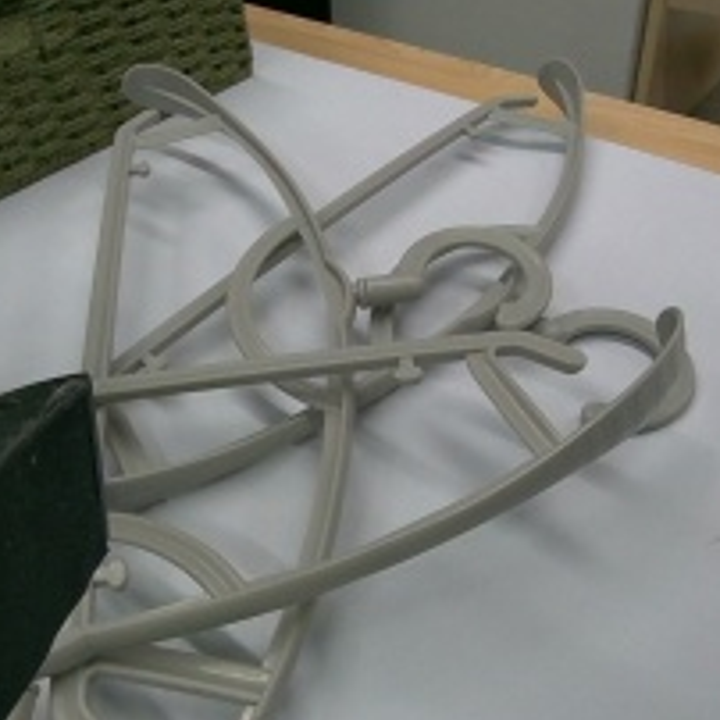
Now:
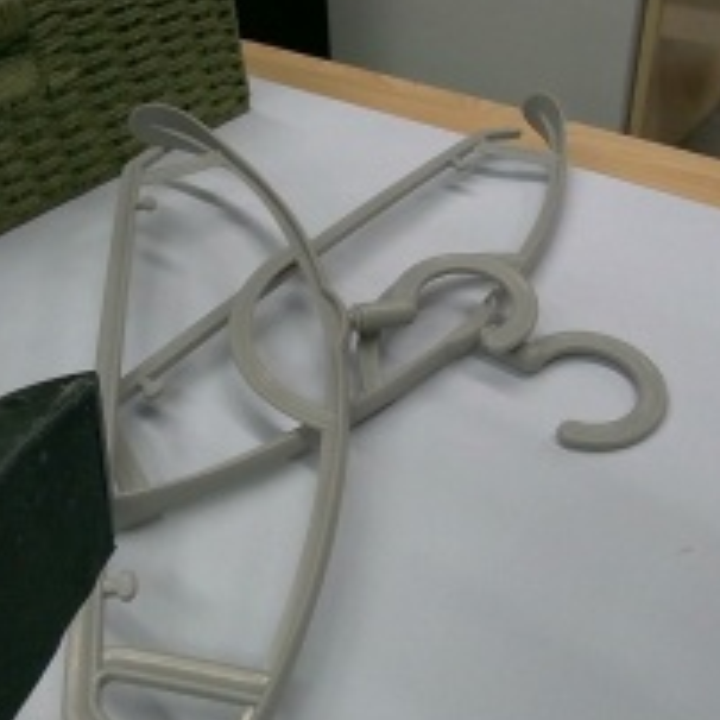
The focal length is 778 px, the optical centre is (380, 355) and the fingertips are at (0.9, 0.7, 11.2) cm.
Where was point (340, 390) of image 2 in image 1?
[344, 370]
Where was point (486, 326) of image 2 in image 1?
[504, 302]
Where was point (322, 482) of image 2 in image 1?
[325, 469]
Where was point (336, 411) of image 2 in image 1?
[340, 393]
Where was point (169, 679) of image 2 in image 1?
[165, 675]
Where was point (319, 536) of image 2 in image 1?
[322, 526]
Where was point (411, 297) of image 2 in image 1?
[419, 272]
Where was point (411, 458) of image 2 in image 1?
[422, 442]
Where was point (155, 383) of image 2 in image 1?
[157, 358]
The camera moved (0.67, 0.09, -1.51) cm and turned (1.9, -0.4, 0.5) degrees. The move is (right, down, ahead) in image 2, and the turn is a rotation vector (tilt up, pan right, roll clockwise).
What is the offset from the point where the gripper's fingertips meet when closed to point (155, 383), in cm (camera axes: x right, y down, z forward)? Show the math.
Match in image 1: (157, 358)
Lens distortion: small
With the camera's turn undone = (157, 358) rotated by (-1.9, 0.4, -0.5) degrees = (163, 386)
Shift in x = 163 − 155 = 8 px, too small to triangulate
Depth ≈ 32.5 cm
Right of the camera = (x − centre x) × depth ÷ focal length = (155 − 380) × 32.5 ÷ 778 = -9.4 cm
Down from the camera = (y − centre y) × depth ÷ focal length = (383 − 355) × 32.5 ÷ 778 = 1.2 cm
Offset = (right, down, depth) − fingertips = (-9.4, 1.2, 32.5) − (0.9, 0.7, 11.2) = (-10.3, 0.5, 21.3) cm
Between the fingers? no
